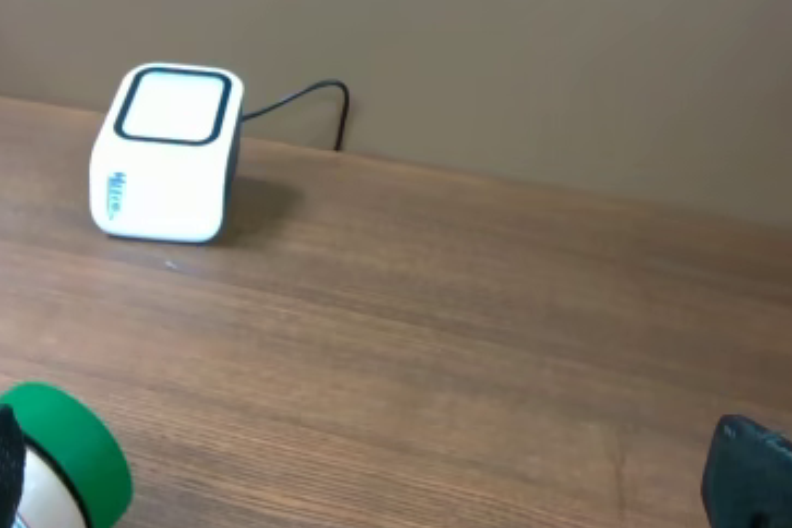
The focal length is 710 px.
If the picture were mirrored top-to-bottom, would the green lid then sit nearer the bottom edge than the white scanner?
[a] yes
[b] no
b
Swiping the white scanner away from the gripper: right or left, from the camera's view?
[a] right
[b] left
b
Someone says the green lid is farther from the camera than the white scanner. Are they right?
[a] yes
[b] no
b
If this photo were converted to a disparity image with closer points shown lighter, which would be lighter, the green lid or the white scanner?
[a] the green lid
[b] the white scanner
a
